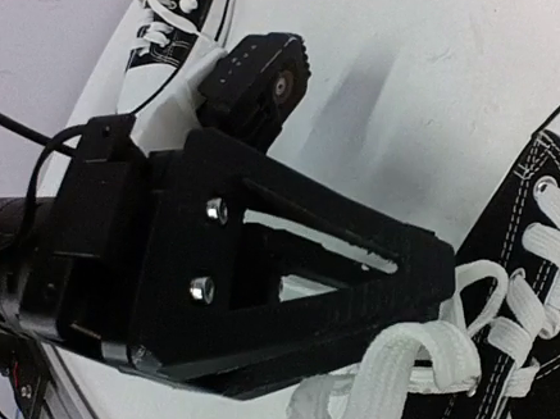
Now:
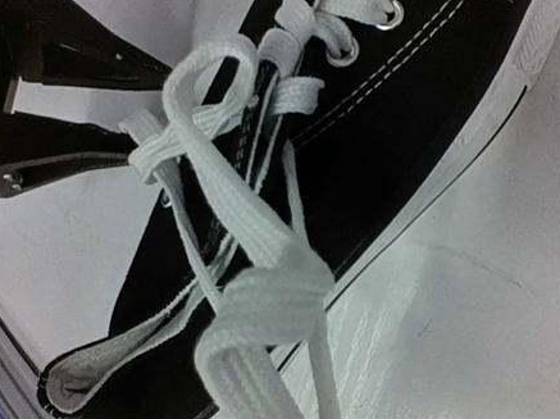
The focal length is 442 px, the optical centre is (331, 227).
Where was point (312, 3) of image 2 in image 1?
[543, 300]
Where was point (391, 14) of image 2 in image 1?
out of view
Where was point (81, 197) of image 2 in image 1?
hidden
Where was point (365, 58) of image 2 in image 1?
out of view
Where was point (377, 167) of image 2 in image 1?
out of view
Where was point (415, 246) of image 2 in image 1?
out of view
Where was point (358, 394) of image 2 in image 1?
out of view
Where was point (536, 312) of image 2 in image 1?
out of view
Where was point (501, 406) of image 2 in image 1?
out of view
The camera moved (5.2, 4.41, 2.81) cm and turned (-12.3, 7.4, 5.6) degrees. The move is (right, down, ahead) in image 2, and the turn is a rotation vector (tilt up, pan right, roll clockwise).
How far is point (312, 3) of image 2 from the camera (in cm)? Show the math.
Same point in image 1: (543, 300)
Lens distortion: too large to triangulate
Depth ≈ 9.7 cm
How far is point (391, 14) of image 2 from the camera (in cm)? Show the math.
Same point in image 1: out of view, so can't triangulate
Depth ≈ 10.7 cm
